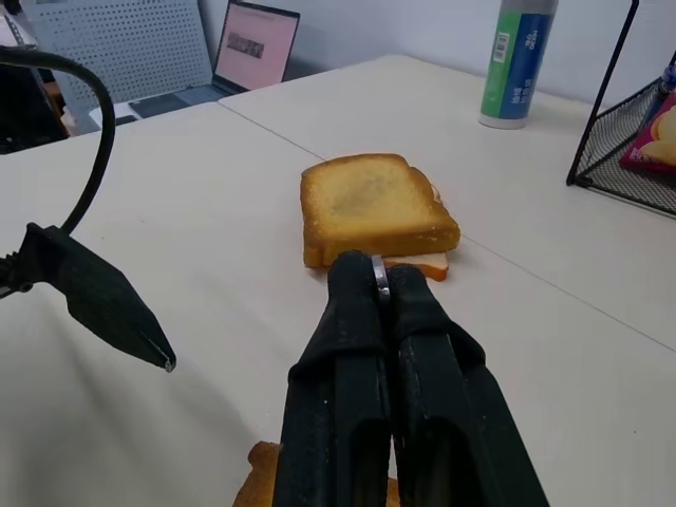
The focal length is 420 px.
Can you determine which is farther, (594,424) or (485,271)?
(485,271)

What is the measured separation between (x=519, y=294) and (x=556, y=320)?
0.097ft

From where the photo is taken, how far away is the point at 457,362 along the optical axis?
7.1cm

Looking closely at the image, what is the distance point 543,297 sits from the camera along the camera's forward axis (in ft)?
0.947

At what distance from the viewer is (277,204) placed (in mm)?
394

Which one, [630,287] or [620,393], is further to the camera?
[630,287]

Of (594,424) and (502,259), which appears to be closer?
(594,424)

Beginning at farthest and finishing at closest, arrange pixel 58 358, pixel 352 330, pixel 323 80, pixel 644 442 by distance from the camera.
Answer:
pixel 323 80
pixel 58 358
pixel 644 442
pixel 352 330

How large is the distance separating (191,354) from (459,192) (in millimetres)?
281

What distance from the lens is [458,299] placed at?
28.9cm

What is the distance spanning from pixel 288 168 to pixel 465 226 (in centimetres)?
19.8

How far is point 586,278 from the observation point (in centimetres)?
30.2

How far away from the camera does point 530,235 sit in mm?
345

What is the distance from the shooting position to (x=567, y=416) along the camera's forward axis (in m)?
0.220

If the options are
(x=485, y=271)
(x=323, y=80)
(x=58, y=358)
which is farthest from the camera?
(x=323, y=80)

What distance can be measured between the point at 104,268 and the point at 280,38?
90.3 centimetres

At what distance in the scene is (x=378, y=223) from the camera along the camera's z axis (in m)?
0.311

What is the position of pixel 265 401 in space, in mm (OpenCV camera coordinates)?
(-38, 82, 231)

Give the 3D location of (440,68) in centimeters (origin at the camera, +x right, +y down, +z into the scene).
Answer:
(18.6, -32.4, 72.1)

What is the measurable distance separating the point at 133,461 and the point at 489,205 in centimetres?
33.4

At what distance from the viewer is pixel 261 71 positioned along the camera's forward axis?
97.5 centimetres

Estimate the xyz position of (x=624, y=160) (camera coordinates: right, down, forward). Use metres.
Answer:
(0.292, -0.095, 0.415)

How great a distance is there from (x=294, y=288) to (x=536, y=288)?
172 millimetres
